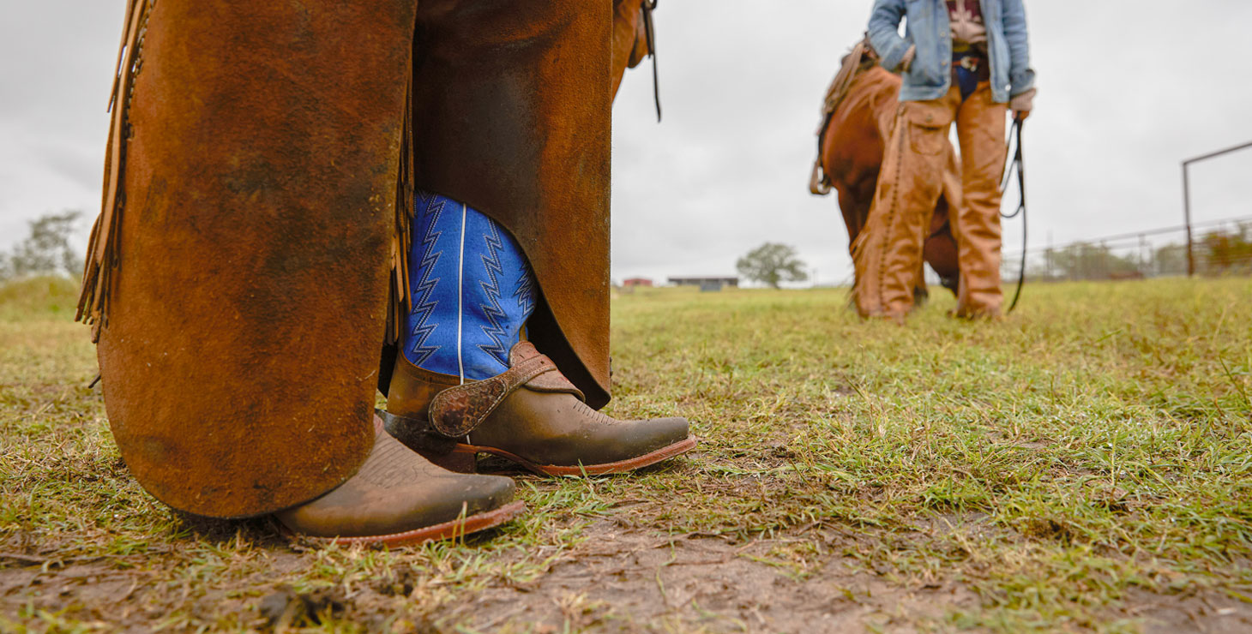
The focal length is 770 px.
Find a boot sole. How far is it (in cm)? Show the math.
Position in the image: (419, 533)
Endpoints: (285, 535), (525, 508)
Apparent size = sqrt((525 - 285)^2 + (535 - 508)^2) = 242 px
Real size: about 21.6 cm
Distance from the camera = focal length * real size / apparent size = 770 * 21.6 / 242 = 68.7 cm
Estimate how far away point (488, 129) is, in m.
0.884
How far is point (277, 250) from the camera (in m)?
0.679
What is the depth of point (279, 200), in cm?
68.0
